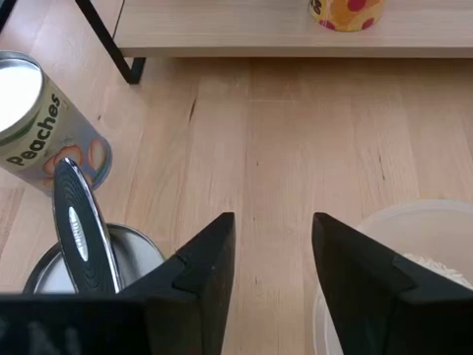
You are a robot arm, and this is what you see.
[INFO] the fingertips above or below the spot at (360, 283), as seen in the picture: above
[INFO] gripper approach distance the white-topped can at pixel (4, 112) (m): 0.091
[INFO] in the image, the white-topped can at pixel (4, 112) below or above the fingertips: above
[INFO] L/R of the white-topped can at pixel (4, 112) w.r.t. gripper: left
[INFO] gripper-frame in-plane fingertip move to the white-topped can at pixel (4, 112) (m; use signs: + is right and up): (-0.155, 0.026)
